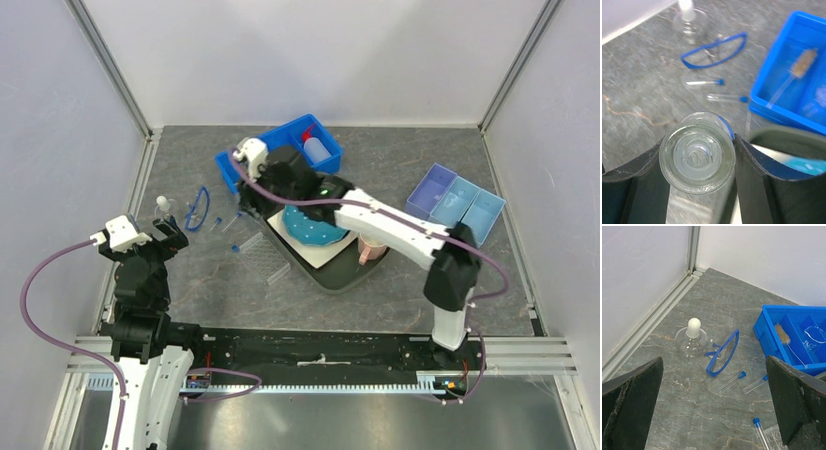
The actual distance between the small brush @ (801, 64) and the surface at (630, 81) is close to 0.38 metres.
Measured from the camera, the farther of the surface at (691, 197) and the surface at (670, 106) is the surface at (670, 106).
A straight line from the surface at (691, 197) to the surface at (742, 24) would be 0.41 metres long.
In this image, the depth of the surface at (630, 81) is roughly 0.43 metres.
